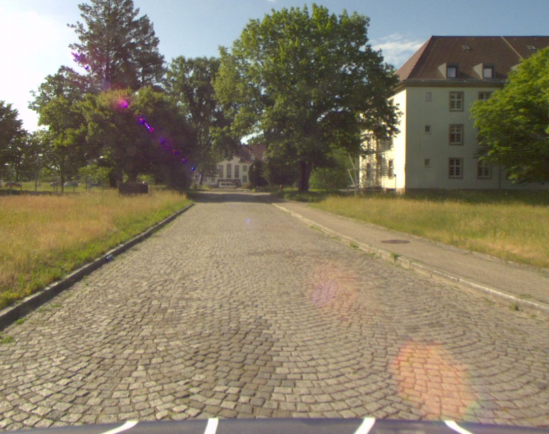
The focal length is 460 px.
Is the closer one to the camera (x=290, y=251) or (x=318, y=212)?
(x=290, y=251)

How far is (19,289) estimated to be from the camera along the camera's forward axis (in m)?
6.18

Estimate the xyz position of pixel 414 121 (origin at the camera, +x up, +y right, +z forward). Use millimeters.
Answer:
(10118, 14112, 49939)

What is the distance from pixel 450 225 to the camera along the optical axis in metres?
13.9

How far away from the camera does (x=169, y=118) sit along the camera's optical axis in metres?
44.3

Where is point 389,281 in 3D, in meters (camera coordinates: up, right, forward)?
(-1.10, 1.92, 8.44)

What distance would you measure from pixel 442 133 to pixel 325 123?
14666 millimetres

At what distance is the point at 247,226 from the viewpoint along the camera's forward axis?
58.3ft

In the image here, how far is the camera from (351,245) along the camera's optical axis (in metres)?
13.4

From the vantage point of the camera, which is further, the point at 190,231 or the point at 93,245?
the point at 190,231

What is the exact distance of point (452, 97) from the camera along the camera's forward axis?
50153 mm

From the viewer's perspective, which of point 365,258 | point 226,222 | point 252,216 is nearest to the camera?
point 365,258

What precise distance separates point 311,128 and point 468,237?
29382 mm

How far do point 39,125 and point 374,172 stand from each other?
4010cm

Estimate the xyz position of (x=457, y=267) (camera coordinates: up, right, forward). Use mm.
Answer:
(-950, 3445, 9596)

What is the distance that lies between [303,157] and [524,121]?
17303 mm

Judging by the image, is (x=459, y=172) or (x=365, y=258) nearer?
(x=365, y=258)

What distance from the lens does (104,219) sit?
13423 mm

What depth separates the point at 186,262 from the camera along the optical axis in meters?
9.78

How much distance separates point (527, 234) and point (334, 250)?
4399 millimetres

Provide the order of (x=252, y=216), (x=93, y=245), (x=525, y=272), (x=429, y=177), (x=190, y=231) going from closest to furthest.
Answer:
(x=525, y=272), (x=93, y=245), (x=190, y=231), (x=252, y=216), (x=429, y=177)

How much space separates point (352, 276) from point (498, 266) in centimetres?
303

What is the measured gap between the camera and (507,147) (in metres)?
43.3
